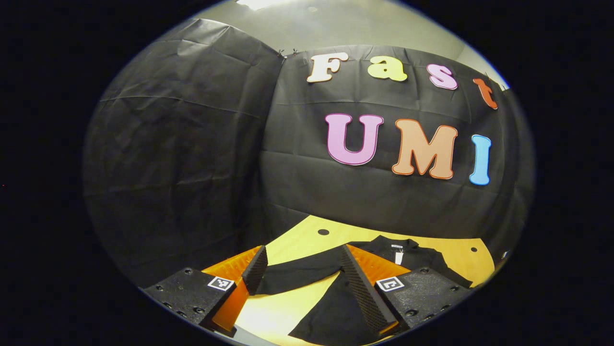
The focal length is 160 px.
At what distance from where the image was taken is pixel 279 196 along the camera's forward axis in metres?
0.905

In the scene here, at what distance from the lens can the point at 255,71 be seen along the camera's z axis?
74.4 centimetres

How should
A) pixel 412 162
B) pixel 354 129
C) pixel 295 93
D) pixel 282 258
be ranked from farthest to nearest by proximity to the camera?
pixel 295 93 → pixel 354 129 → pixel 412 162 → pixel 282 258

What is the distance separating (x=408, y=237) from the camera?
1.748ft

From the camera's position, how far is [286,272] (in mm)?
341

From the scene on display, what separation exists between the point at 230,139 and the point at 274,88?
23.30 inches

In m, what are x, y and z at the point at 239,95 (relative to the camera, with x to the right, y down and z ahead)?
(-0.380, -0.506, 0.687)

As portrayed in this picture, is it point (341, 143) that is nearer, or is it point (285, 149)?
point (341, 143)

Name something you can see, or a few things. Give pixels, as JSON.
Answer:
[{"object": "table", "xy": [451, 253]}]

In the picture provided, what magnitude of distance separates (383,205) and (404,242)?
246 mm

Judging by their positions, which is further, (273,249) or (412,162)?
(412,162)

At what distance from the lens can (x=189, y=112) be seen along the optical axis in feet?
1.461

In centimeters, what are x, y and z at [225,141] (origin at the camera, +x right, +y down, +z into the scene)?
(-40.3, -18.7, 66.2)

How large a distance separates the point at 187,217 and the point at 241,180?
0.377 metres

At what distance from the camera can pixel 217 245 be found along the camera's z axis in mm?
593

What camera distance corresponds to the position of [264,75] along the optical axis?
814 mm

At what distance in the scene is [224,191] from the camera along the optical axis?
26.32 inches

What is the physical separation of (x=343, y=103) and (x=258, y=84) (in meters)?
0.563
